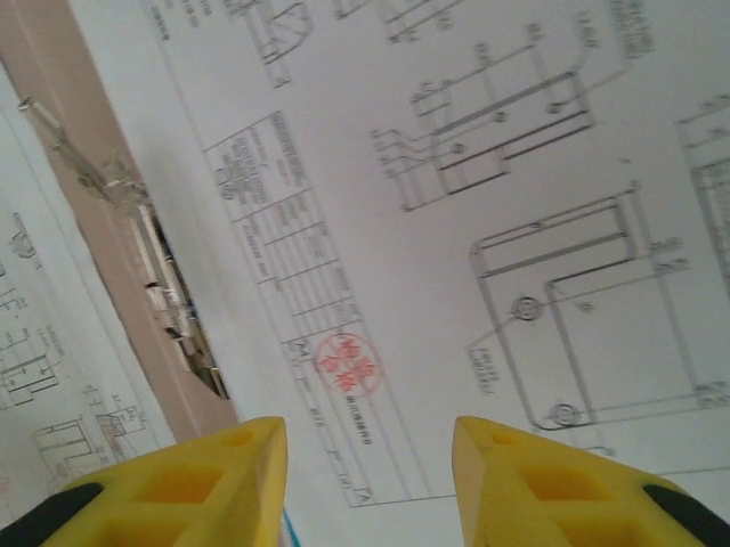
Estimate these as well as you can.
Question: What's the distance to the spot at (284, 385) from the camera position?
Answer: 7.0 inches

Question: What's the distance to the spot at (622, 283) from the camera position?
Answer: 4.9 inches

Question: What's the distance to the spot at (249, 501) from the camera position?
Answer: 2.7 inches

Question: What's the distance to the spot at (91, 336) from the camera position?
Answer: 8.6 inches

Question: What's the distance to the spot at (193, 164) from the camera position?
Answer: 6.7 inches

